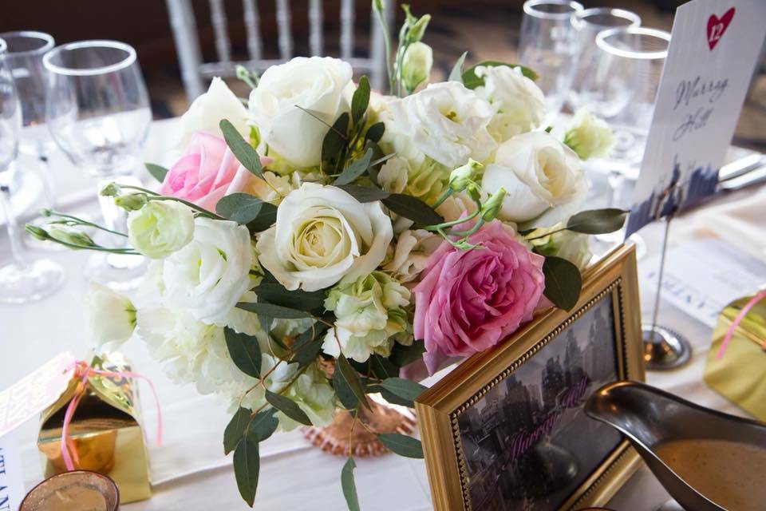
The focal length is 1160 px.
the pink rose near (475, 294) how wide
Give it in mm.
69mm

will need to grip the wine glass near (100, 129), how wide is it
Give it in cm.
6.9cm

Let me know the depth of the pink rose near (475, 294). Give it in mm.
543mm

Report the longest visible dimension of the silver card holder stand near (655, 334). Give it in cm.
11.8cm

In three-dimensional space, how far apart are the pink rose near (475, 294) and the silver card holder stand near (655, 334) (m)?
0.253m

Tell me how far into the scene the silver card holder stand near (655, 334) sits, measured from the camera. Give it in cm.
75.4cm

